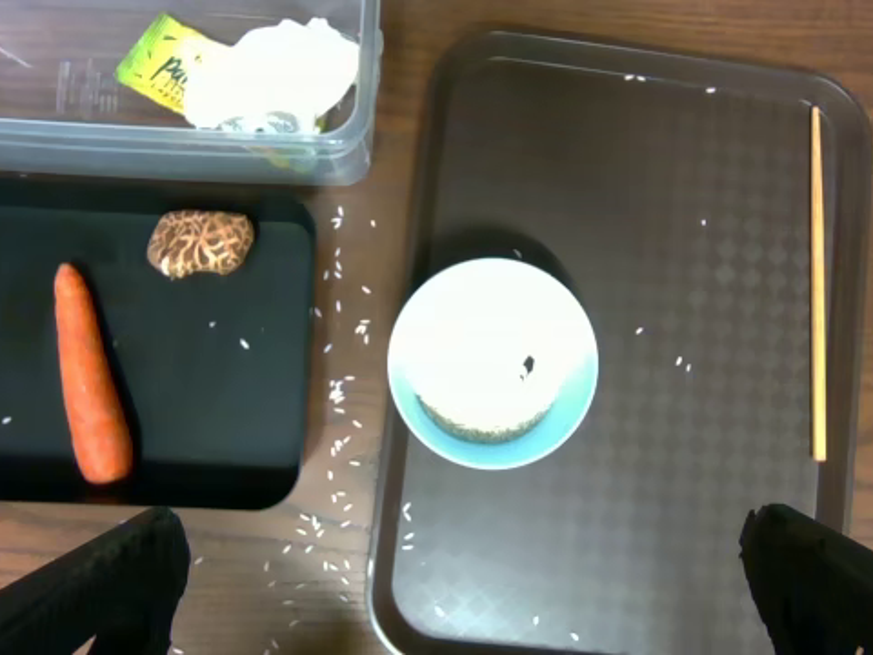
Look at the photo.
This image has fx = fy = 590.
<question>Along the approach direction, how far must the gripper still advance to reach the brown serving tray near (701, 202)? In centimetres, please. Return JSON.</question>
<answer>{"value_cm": 32.4}</answer>
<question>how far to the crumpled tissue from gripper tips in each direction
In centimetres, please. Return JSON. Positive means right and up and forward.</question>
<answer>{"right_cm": -11.0, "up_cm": 5.4, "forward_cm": 32.8}</answer>
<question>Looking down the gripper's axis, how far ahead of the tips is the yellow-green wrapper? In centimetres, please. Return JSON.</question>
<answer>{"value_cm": 33.8}</answer>
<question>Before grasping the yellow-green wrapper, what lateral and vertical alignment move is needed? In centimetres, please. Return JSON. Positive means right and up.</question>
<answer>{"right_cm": -19.5, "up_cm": 6.1}</answer>
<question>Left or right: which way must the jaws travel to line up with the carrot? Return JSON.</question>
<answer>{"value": "left"}</answer>
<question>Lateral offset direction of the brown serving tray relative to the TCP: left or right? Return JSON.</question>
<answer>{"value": "right"}</answer>
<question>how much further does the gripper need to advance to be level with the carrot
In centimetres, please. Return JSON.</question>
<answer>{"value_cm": 23.2}</answer>
